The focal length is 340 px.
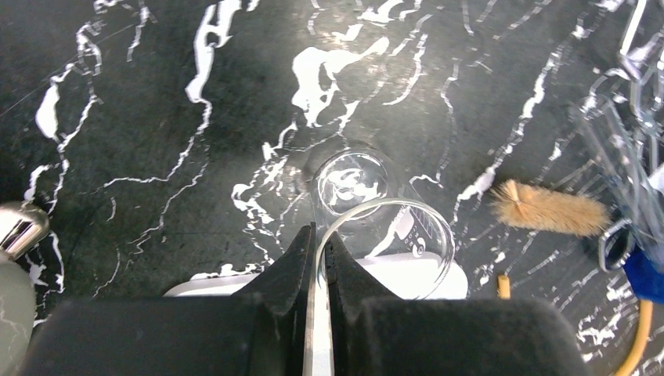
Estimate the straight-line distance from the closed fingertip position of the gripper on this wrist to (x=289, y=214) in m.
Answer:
0.06

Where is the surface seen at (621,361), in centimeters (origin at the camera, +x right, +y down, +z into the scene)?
(29.8, 17.2, 33.8)

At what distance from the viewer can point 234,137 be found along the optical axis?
180 millimetres

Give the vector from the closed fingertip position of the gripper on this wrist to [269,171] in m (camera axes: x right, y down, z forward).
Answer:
(-0.029, -0.029, 0.043)

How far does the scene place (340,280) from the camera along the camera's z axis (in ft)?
0.28

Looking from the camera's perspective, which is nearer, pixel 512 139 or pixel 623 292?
pixel 512 139

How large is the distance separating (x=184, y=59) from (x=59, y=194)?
3.97 inches

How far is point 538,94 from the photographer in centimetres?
19.6

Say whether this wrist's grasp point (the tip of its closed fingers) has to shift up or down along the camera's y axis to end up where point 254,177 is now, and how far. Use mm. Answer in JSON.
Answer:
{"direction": "up", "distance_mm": 26}

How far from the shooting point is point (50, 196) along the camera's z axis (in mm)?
179

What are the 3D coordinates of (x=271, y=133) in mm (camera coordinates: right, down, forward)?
(-29, -31, 182)

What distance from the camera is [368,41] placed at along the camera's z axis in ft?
0.56

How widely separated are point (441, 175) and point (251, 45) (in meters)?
0.13

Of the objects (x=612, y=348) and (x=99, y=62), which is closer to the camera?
(x=99, y=62)

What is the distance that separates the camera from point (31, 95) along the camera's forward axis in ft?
0.52

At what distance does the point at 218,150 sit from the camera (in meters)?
0.18

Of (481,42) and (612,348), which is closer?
(481,42)

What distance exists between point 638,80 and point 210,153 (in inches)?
10.09

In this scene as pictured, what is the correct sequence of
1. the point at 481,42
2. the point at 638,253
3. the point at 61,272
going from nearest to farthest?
the point at 481,42, the point at 61,272, the point at 638,253

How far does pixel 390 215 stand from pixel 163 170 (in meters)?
0.14

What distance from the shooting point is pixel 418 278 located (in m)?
0.23

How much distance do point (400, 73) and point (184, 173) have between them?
12.8 cm

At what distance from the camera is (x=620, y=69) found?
0.20 meters

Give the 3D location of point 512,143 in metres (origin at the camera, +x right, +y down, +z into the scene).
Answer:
(0.115, -0.029, 0.208)

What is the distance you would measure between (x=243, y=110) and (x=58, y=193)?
0.360 feet

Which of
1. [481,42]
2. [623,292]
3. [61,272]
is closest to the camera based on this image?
[481,42]

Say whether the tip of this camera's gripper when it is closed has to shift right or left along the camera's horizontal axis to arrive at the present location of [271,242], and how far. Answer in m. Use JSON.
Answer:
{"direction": "left", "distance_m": 0.032}
